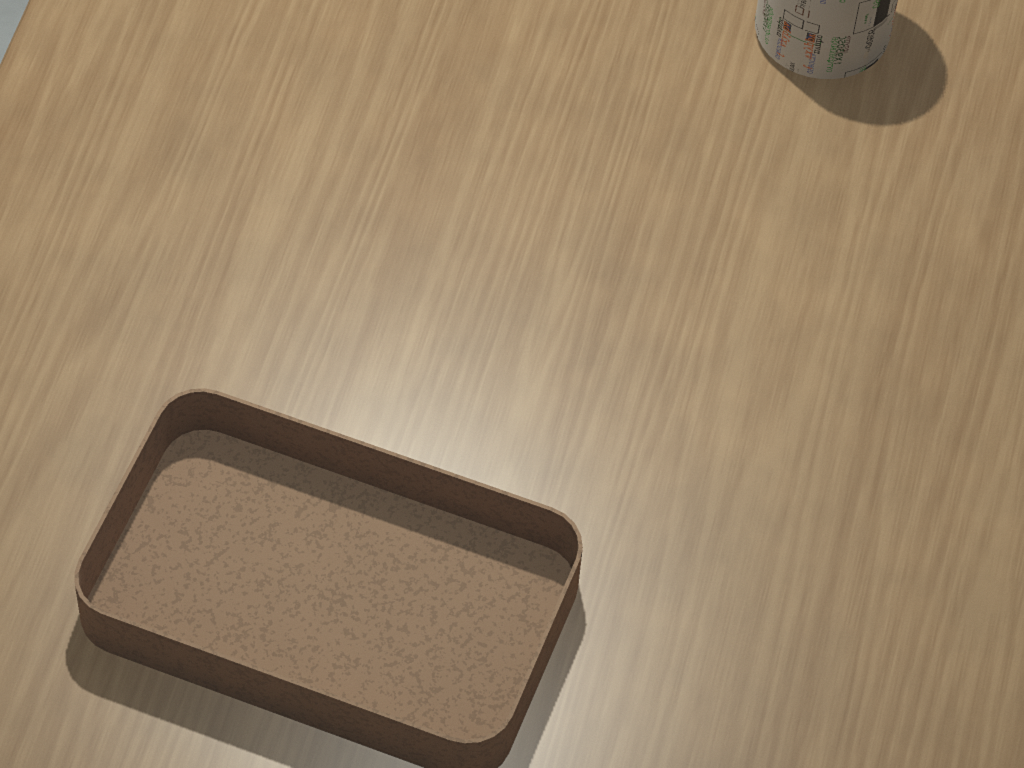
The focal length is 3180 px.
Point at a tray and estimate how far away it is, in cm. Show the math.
Location: (330, 581)
Endpoints: (111, 499), (548, 659)
Size in pixels = √((548 − 111)² + (659 − 499)²) = 465 px
Actual size ≈ 24.2 cm
Distance = focal length × actual size / size in pixels = 3180 × 24.2 / 465 = 165.5 cm
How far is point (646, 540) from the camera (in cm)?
168.5
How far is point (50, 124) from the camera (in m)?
1.821
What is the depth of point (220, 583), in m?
1.657
